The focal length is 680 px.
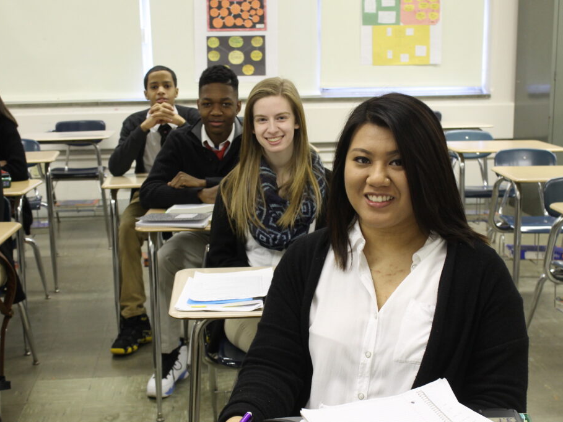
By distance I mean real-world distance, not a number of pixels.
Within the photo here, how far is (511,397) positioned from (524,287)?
3.02 meters

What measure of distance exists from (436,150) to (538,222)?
2.89m

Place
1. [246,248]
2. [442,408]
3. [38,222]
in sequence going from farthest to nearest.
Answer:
[38,222], [246,248], [442,408]

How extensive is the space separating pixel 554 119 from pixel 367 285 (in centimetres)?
518

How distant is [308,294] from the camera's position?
1.28m

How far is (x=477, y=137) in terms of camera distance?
534cm

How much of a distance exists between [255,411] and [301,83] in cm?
545

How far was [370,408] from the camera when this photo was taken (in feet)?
3.45

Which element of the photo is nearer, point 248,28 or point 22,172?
point 22,172

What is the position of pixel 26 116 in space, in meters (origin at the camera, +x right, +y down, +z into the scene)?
(-2.36, -0.87, 6.25)

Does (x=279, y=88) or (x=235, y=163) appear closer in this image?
(x=279, y=88)

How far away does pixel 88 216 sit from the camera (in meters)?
6.42

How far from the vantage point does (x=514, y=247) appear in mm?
3614

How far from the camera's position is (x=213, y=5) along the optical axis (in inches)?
243

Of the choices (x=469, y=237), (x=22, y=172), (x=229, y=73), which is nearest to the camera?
(x=469, y=237)

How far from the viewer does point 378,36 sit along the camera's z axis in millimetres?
6307

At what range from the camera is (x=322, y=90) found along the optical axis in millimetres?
6438

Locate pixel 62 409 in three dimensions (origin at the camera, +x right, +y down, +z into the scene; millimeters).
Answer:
(-843, 765, 2609)

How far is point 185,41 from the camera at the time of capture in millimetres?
6240

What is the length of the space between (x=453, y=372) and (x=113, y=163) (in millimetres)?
2672

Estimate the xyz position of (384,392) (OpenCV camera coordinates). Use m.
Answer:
(0.18, 0.32, 1.20)

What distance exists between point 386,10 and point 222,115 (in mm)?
3732
